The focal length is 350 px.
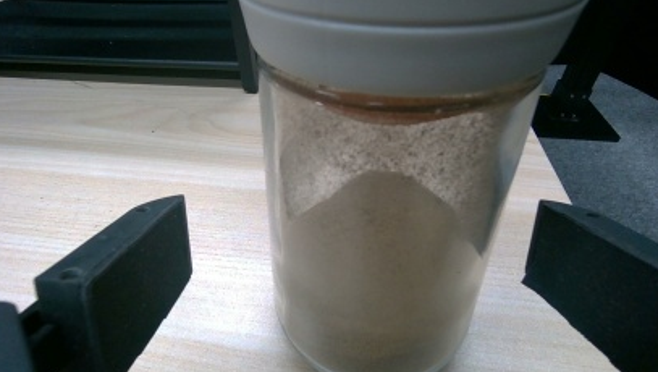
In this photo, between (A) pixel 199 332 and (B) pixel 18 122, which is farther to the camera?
(B) pixel 18 122

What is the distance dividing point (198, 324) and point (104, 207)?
0.329ft

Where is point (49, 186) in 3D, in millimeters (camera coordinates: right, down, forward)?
(-175, 0, 215)

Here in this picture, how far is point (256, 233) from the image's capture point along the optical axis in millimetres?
196

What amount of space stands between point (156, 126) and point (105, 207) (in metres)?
0.09

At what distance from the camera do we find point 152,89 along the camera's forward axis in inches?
12.71

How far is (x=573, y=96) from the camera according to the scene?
3.802 ft

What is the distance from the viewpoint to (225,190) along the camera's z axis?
221 millimetres

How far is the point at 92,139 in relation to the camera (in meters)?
0.26

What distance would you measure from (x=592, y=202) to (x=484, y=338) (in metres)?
1.00

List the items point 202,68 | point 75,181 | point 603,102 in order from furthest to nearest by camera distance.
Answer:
point 603,102 > point 202,68 > point 75,181

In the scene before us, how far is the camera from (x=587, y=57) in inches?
42.35

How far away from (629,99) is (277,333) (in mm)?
1711

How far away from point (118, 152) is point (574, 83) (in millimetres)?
1332

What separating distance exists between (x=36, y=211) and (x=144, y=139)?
0.268 feet

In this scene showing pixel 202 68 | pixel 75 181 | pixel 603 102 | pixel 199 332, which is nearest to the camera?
pixel 199 332

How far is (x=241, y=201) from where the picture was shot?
0.21 meters

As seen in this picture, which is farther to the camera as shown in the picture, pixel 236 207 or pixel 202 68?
pixel 202 68

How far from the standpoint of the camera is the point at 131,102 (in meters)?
0.30

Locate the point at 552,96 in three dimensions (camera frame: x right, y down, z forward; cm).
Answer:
(79.5, -32.0, 125.5)

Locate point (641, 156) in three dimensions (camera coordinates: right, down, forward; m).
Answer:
(0.944, -0.091, 1.070)

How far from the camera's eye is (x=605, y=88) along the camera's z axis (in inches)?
55.59

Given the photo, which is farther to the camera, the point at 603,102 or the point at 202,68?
the point at 603,102
